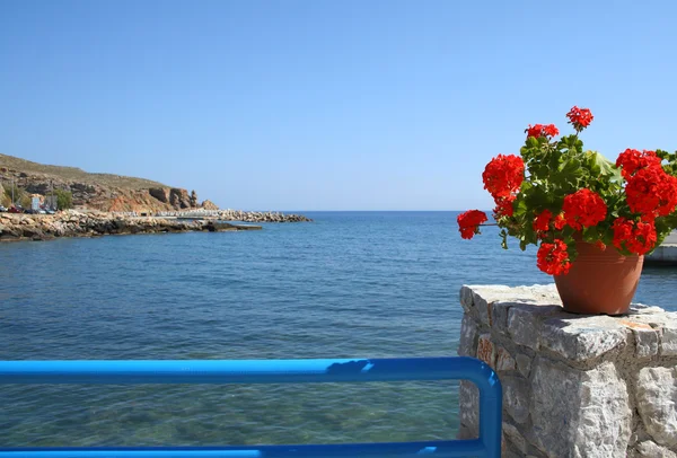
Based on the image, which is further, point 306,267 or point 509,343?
point 306,267

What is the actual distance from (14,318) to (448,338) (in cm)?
1214

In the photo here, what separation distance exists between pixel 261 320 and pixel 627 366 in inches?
535

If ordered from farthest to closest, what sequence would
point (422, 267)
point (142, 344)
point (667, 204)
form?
point (422, 267)
point (142, 344)
point (667, 204)

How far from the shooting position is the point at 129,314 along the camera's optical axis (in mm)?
16453

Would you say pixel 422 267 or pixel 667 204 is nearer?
pixel 667 204

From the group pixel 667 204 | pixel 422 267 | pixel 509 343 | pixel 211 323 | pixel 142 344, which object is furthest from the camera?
pixel 422 267

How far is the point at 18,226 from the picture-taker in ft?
167

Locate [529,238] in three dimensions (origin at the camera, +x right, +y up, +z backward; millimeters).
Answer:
(848, -43, -2461)

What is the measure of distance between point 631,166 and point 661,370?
32.8 inches

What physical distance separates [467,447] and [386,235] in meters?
74.9

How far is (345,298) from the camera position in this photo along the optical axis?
19844 millimetres

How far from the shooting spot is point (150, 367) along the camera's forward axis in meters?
1.91

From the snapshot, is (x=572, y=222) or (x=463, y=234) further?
(x=463, y=234)

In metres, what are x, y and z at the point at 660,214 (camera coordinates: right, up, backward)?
(1.30, 0.06, -2.23)

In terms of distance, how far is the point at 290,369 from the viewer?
6.31 feet

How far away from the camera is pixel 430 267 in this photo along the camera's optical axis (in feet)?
105

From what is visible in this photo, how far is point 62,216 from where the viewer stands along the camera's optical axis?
62.6 metres

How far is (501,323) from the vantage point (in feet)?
8.70

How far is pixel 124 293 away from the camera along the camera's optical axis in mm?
21172

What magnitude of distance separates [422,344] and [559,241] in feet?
32.6

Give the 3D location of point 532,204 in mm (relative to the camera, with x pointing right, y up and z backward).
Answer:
(831, 104, -2383)

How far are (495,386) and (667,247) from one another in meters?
33.2
